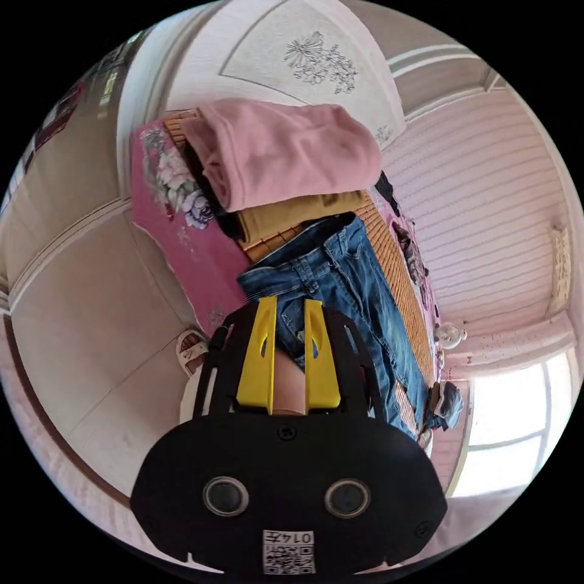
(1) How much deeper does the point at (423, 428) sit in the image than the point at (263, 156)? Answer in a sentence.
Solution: It's 52.7 centimetres deeper.
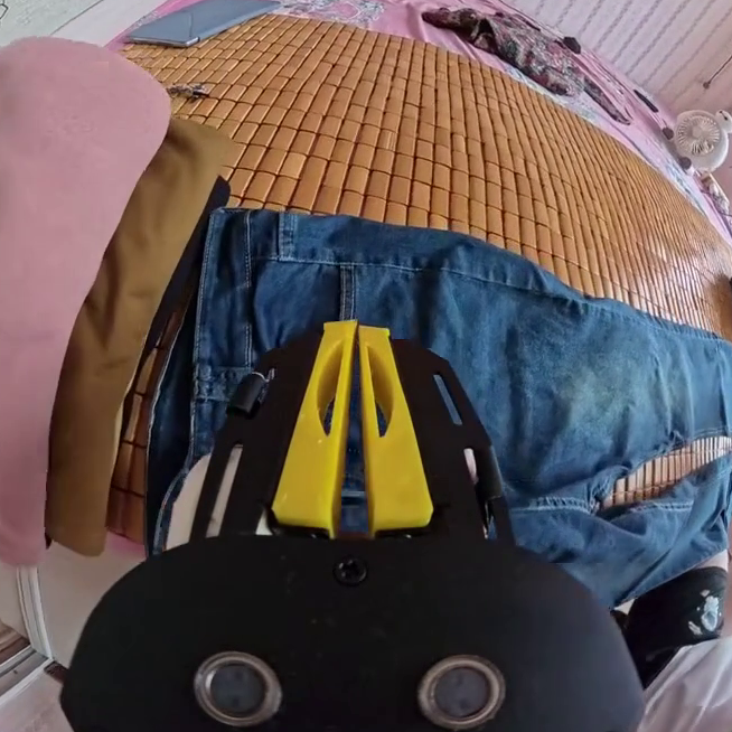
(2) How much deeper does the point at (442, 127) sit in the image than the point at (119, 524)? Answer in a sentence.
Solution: It's 14.2 centimetres deeper.
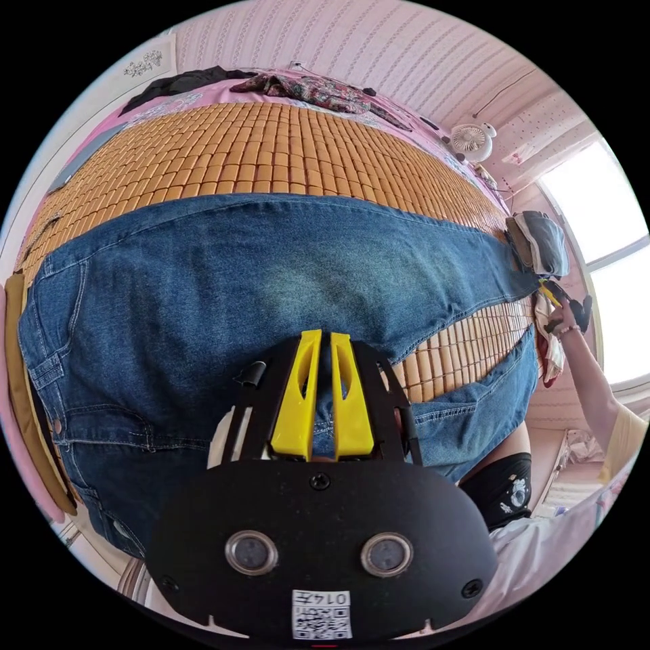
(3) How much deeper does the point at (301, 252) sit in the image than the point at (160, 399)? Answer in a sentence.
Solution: It's 6.7 centimetres deeper.
